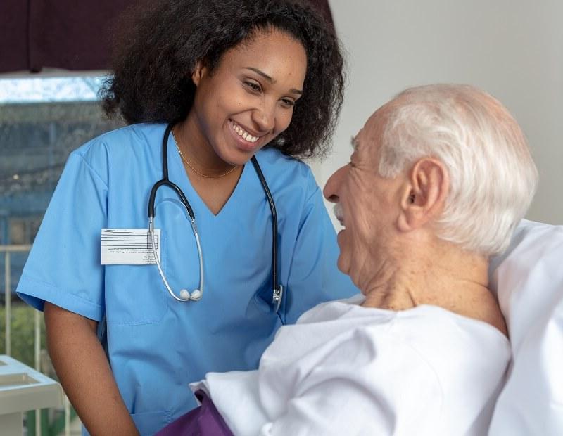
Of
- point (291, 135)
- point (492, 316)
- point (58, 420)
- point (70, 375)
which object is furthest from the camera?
point (58, 420)

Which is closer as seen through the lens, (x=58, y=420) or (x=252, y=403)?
(x=252, y=403)

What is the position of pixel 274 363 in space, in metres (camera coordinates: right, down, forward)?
(-0.01, 0.19, 0.97)

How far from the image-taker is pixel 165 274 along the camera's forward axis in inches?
55.6

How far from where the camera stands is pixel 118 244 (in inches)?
53.3

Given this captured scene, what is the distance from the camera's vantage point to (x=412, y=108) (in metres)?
0.98

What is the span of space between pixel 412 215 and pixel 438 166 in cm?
8

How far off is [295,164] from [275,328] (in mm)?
352

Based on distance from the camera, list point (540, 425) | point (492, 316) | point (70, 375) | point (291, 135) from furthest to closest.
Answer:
point (291, 135) > point (70, 375) > point (492, 316) > point (540, 425)

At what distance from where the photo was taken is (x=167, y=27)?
1539 mm

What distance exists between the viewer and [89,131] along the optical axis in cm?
350

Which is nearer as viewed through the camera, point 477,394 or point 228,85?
point 477,394

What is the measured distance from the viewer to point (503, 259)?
1066 millimetres

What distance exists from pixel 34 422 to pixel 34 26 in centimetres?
152

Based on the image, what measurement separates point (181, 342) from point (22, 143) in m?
2.42

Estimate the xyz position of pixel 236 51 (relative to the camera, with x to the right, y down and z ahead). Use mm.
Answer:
(-86, -317, 1435)

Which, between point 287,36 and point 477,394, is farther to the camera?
point 287,36

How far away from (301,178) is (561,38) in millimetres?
1417

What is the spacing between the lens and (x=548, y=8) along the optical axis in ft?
8.40

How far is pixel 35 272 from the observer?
1.34 m

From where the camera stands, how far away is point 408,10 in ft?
9.49

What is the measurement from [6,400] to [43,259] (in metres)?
0.38

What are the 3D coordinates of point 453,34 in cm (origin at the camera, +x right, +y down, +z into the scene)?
(65, -69, 284)
